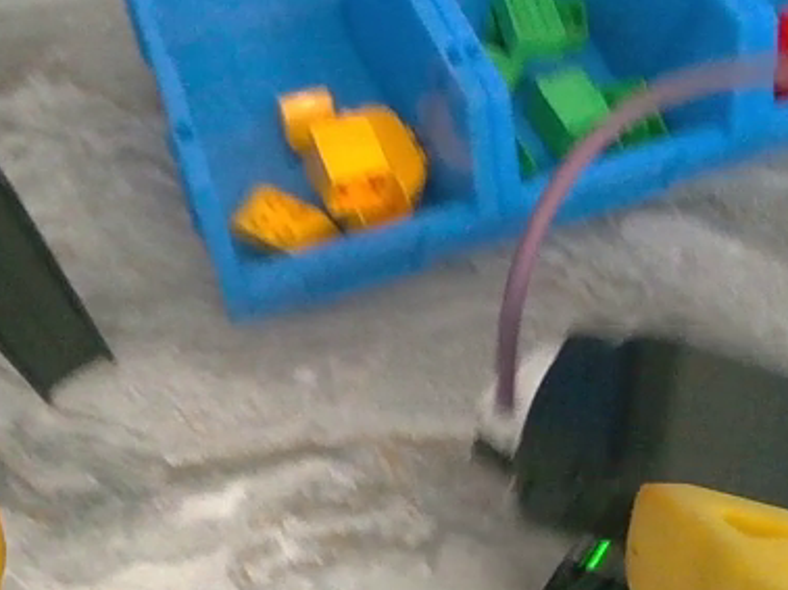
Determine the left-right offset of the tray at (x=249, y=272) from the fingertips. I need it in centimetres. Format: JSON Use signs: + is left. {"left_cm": 3.1}
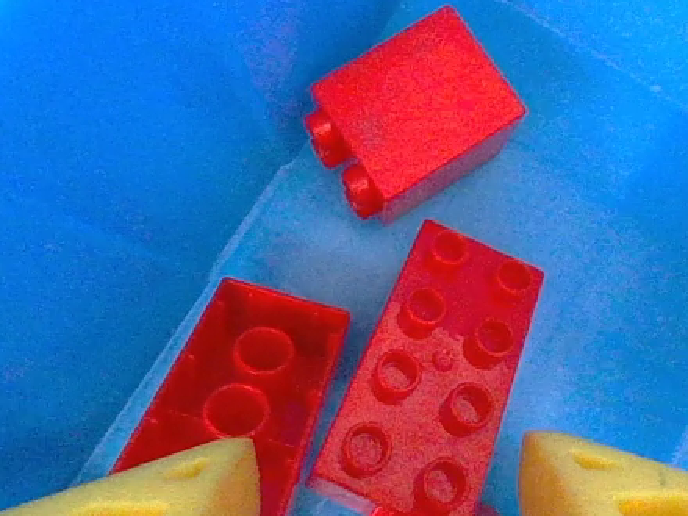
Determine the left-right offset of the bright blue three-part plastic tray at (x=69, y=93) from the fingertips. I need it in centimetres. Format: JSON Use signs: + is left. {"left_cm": 4.1}
